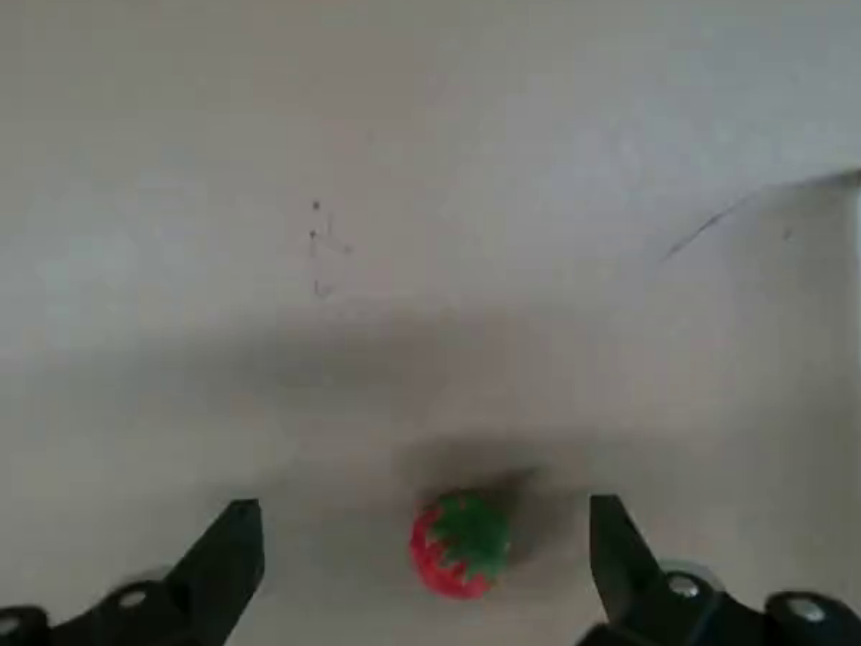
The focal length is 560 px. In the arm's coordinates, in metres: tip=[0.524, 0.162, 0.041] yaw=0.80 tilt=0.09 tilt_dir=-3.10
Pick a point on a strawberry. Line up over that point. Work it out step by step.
Strawberry: at (462, 546)
Where the gripper would land: (443, 459)
Error right in the image ≈ 0.007 m
Error up in the image ≈ -0.021 m
Image right, in the arm's axes = (cos(yaw), sin(yaw)) = (cos(0.80), sin(0.80)) = (0.697, 0.717)
Image up, in the arm's axes = (-sin(yaw), cos(yaw)) = (-0.717, 0.697)
Move = error right * image right + error up * image up = 0.007 * (0.697, 0.717) + (-0.021) * (-0.717, 0.697) = (0.020, -0.010) m
Goal = tip + move = (0.524, 0.162) + (0.020, -0.010) = (0.544, 0.152) m
Length of the move = sqrt(0.020^2 + (-0.010)^2) = 0.022 m
Lined up to begin with (within 0.02 m)? 0.022 >= 0.02, so no
